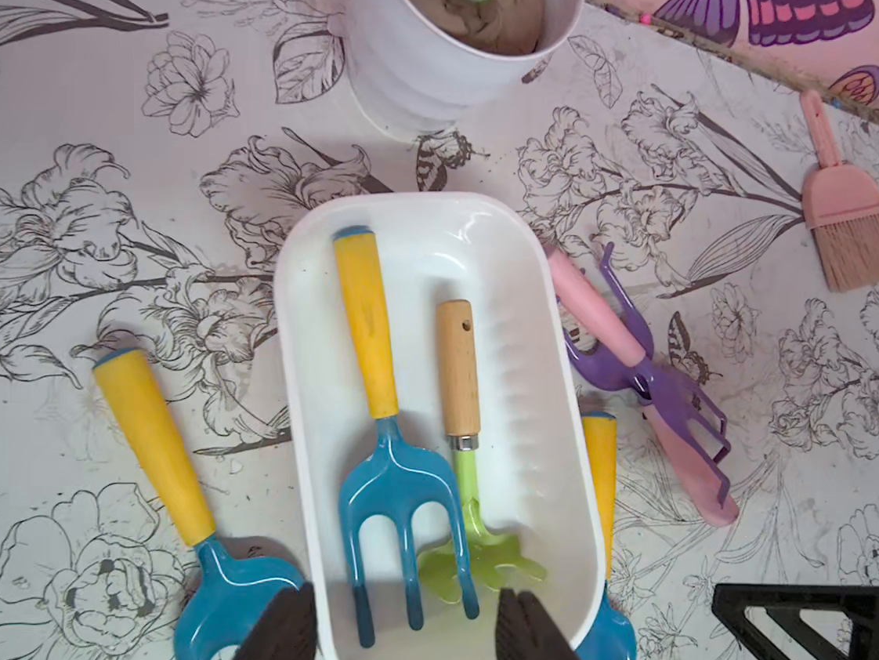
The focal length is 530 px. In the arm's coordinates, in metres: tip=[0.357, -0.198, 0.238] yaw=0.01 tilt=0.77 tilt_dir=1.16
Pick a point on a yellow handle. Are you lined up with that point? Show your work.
Yellow handle: at (124, 376)
Spot straight below the gripper: (264, 504)
Offset right in the image ≈ -0.074 m
Offset up in the image ≈ 0.063 m
Image right, in the arm's axes = (cos(yaw), sin(yaw)) = (cos(0.01), sin(0.01)) = (1.000, 0.010)
Image up, in the arm's axes = (-sin(yaw), cos(yaw)) = (-0.010, 1.000)
Move = offset right × image right + offset up × image up = -0.074 × (1.000, 0.010) + 0.063 × (-0.010, 1.000) = (-0.075, 0.062) m
Goal = tip + move = (0.357, -0.198) + (-0.075, 0.062) = (0.282, -0.136) m
Length of the move = √((-0.075)² + 0.062²) = 0.097 m
Lined up (within 0.02 m)? 0.097 ≥ 0.02, so no
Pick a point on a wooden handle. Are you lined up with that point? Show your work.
Wooden handle: at (453, 314)
Spot straight below the gripper: (264, 504)
Offset right in the image ≈ 0.106 m
Offset up in the image ≈ 0.106 m
Image right, in the arm's axes = (cos(yaw), sin(yaw)) = (cos(0.01), sin(0.01)) = (1.000, 0.010)
Image up, in the arm's axes = (-sin(yaw), cos(yaw)) = (-0.010, 1.000)
Move = offset right × image right + offset up × image up = 0.106 × (1.000, 0.010) + 0.106 × (-0.010, 1.000) = (0.105, 0.107) m
Goal = tip + move = (0.357, -0.198) + (0.105, 0.107) = (0.462, -0.091) m
Length of the move = √(0.105² + 0.107²) = 0.150 m
Lined up (within 0.02 m)? 0.150 ≥ 0.02, so no
